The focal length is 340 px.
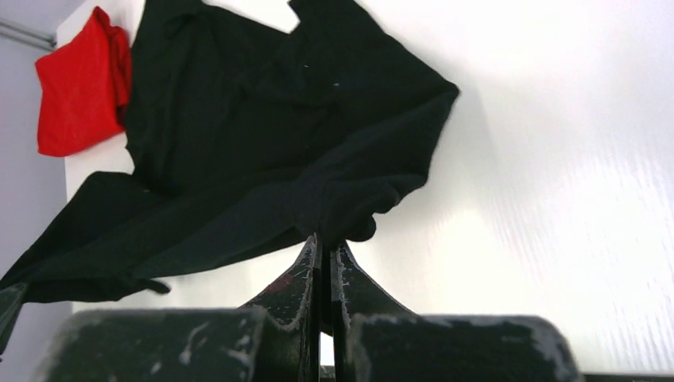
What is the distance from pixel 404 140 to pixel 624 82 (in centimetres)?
17.6

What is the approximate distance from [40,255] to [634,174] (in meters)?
0.640

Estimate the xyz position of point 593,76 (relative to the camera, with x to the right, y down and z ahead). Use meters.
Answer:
(0.209, -0.096, 0.277)

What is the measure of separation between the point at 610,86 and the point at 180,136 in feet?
1.725

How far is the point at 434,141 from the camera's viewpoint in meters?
0.312

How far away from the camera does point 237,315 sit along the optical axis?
3.4 centimetres

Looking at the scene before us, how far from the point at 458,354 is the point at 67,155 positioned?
854mm

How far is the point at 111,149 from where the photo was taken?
624 millimetres

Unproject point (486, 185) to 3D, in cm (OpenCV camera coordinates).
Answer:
(13.6, -0.7, 31.3)

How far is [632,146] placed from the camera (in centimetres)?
26.3

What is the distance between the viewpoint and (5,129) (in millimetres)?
722

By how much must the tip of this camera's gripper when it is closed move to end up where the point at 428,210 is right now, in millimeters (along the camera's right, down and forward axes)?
(93, -4, 189)

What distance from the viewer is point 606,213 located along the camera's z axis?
0.884 ft

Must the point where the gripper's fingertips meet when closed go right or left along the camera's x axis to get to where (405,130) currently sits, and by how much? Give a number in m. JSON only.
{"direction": "right", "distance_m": 0.063}

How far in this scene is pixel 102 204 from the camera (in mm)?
492

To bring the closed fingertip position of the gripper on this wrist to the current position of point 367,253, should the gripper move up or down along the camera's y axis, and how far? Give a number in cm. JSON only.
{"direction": "down", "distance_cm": 4.4}

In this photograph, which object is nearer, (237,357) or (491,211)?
(237,357)

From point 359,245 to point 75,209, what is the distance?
0.411 metres

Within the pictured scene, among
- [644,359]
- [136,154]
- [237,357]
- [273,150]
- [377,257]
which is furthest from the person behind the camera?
[136,154]

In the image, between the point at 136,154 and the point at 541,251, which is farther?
the point at 136,154

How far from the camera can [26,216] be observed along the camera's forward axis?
0.720 metres

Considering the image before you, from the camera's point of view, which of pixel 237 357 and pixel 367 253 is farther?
pixel 367 253

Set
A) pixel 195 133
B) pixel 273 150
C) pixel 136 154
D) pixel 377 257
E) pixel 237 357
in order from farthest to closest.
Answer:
pixel 136 154
pixel 195 133
pixel 273 150
pixel 377 257
pixel 237 357

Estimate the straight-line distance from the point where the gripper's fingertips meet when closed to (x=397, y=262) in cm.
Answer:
21.9

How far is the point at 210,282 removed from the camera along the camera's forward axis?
19.03 inches

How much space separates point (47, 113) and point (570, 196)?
878 millimetres

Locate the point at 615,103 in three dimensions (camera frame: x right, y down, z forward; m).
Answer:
(0.221, -0.072, 0.269)
